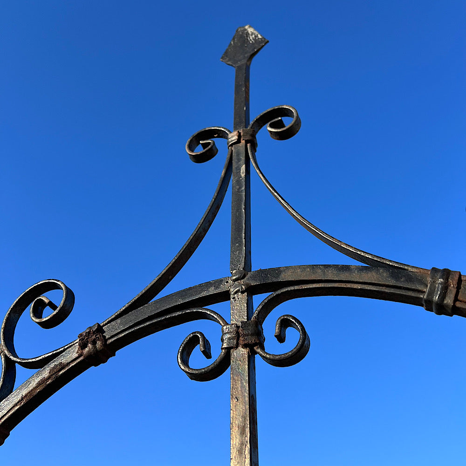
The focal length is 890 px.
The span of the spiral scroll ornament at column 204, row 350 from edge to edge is 5.0 cm.
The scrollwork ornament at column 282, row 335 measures 6.9 cm across.
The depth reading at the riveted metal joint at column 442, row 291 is 83.2 cm.
